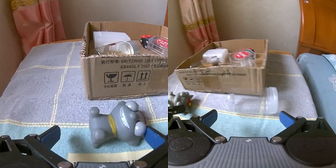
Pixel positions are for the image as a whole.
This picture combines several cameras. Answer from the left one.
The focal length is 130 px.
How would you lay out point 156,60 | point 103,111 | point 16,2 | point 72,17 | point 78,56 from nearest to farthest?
1. point 156,60
2. point 103,111
3. point 78,56
4. point 16,2
5. point 72,17

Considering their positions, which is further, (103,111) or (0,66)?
(0,66)

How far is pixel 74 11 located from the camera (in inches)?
31.04

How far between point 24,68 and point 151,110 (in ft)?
0.984

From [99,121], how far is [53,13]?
645 millimetres

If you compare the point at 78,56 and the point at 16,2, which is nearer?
the point at 78,56

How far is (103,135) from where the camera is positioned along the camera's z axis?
0.128 metres

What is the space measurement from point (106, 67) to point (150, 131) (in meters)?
0.096

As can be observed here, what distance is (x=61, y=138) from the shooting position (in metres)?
0.162

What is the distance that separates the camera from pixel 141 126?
0.398 ft

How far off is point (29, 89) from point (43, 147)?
186 mm

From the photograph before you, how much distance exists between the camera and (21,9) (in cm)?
46.8

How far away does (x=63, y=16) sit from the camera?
81.4cm

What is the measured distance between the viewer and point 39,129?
0.173 m

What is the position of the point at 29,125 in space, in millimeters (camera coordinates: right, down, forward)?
(-85, 61, 179)

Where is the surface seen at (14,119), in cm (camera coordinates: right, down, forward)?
(-11.7, 5.5, 18.6)

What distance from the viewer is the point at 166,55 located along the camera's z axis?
224mm
